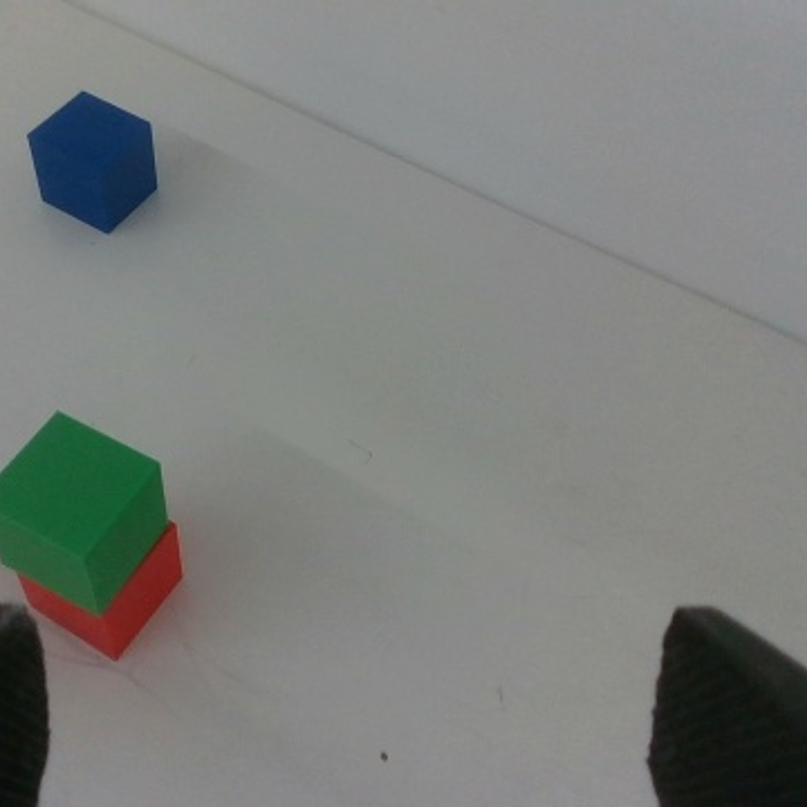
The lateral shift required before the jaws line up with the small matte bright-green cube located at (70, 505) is 9.5 centimeters left.
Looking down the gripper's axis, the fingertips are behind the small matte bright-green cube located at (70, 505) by 24.9 centimeters.
